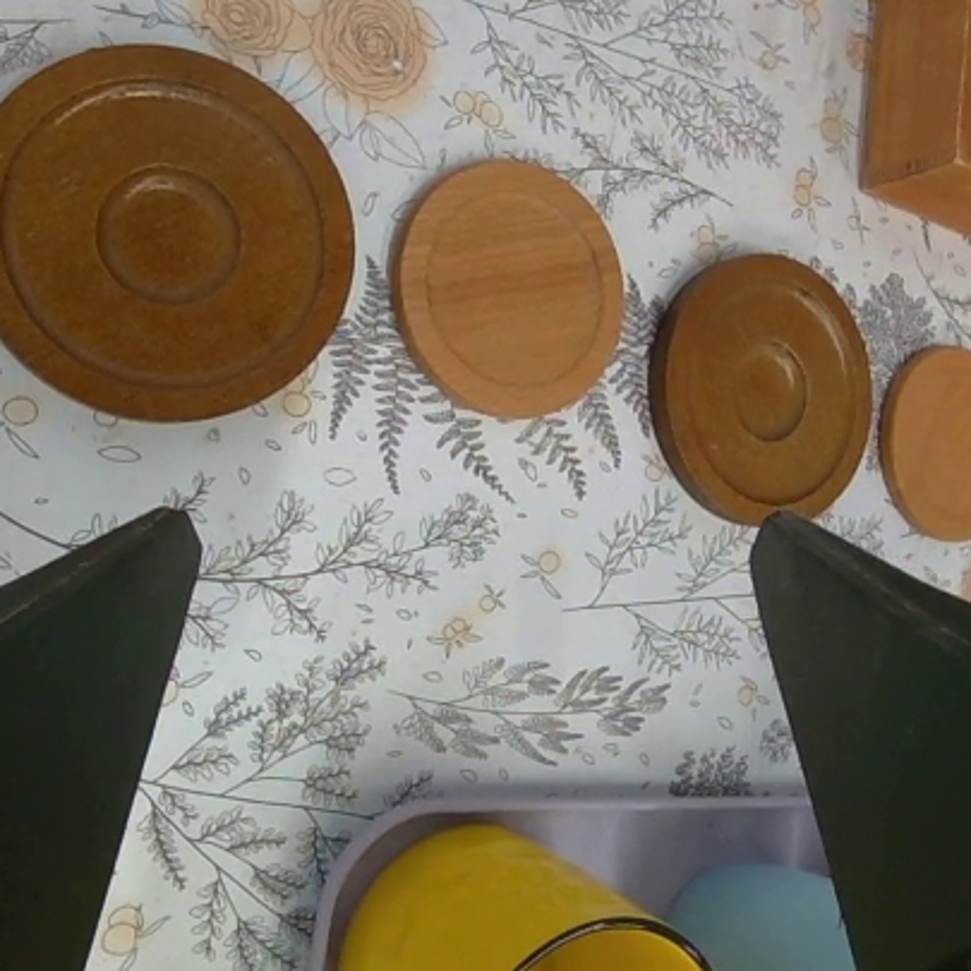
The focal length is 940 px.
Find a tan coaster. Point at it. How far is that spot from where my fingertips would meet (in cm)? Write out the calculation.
Where the fingertips would meet: pixel (470, 532), depth ≈ 14.9 cm
Tan coaster: pixel (507, 272), depth ≈ 32.2 cm
Forward = object depth − fingertip depth = 32.2 − 14.9 = 17.3 cm
Right of the fingertips ≈ 0.8 cm
Down from the fingertips ≈ -6.8 cm
Distance = √(forward² + right² + down²) = √(17.3² + 0.8² + (-6.8)²) = 18.6 cm
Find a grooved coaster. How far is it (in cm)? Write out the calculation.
Location: (161, 240)
Edges: (157, 46), (157, 418)
Size in pixels = 418 − 46 = 372 px
Actual size ≈ 10.7 cm
Distance from the camera = focal length × actual size / size in pixels = 940 × 10.7 / 372 = 27.0 cm
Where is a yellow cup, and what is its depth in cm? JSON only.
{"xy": [475, 905], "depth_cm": 24.9}
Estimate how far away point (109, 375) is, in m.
0.258
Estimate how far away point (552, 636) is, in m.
0.330
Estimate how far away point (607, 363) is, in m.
0.338
